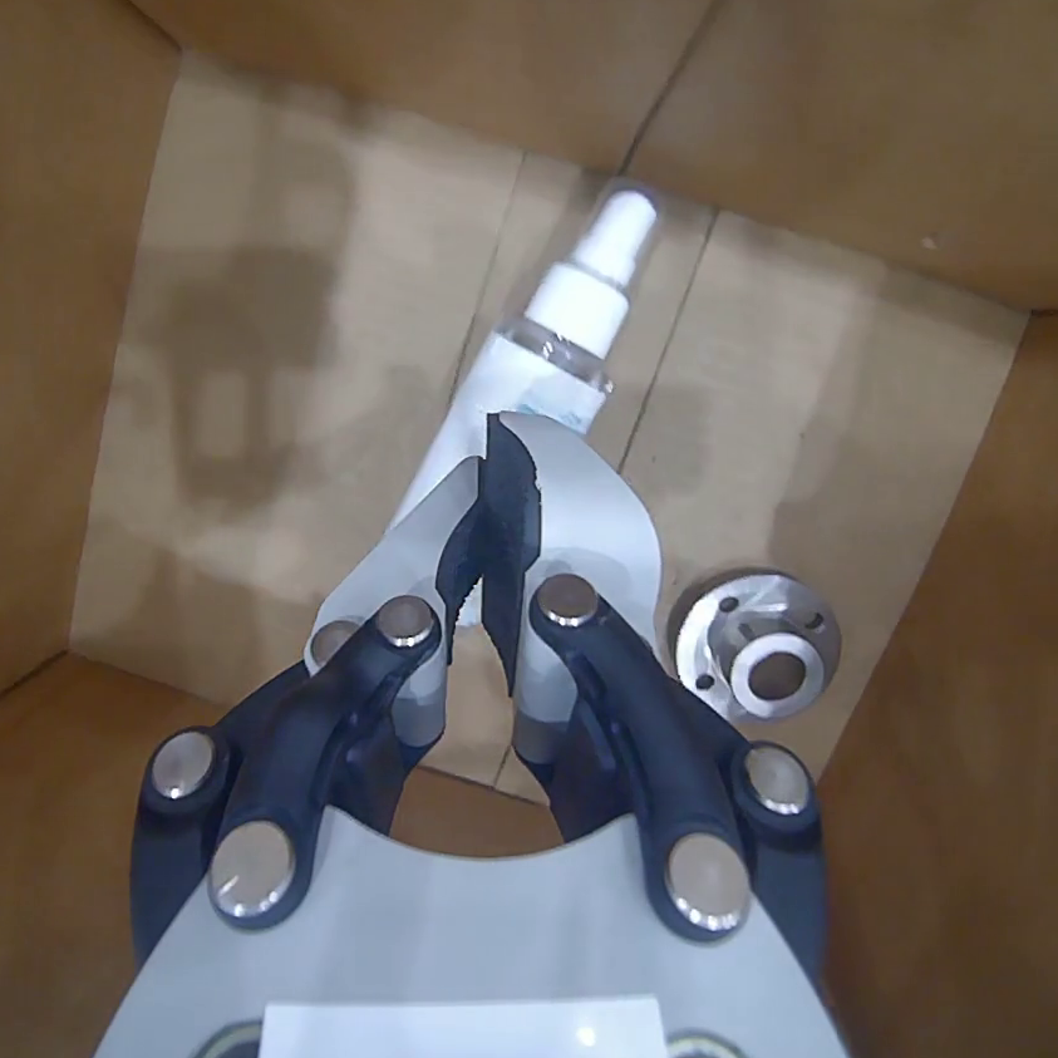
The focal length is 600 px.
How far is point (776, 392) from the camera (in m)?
0.193
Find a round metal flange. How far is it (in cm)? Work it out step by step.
Location: (752, 638)
Opposite edges: (673, 650), (840, 639)
Span in pixels = √((840 − 673)² + (650 − 639)²) = 167 px
True span ≈ 5.7 cm
Distance = focal length × true span / span in pixels = 600 × 5.7 / 167 = 20.5 cm
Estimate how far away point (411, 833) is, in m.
0.202
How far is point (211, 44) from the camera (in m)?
0.173
